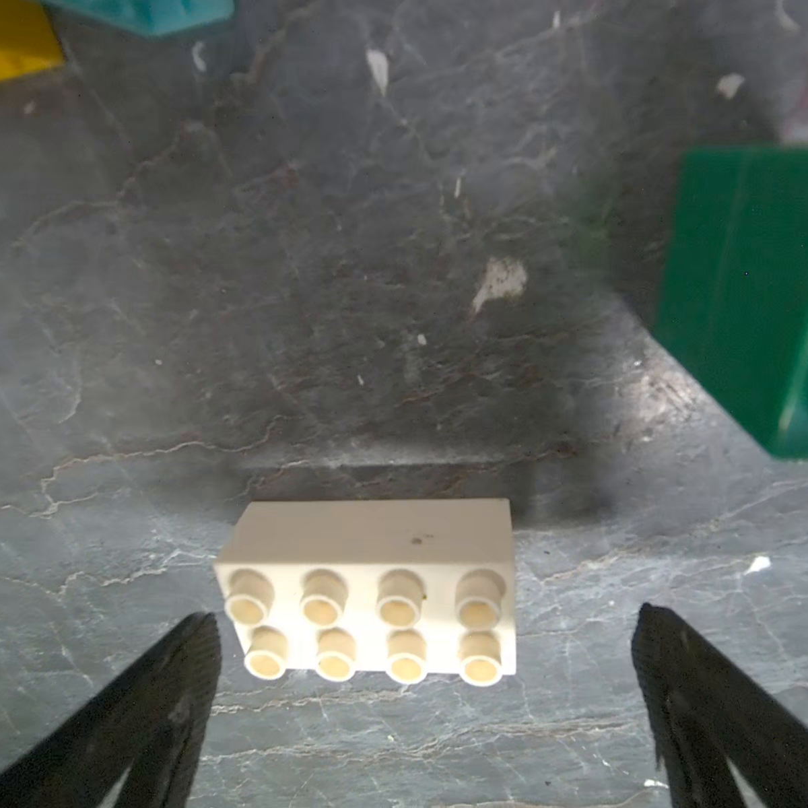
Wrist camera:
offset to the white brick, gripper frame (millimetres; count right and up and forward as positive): [-13, 9, 3]
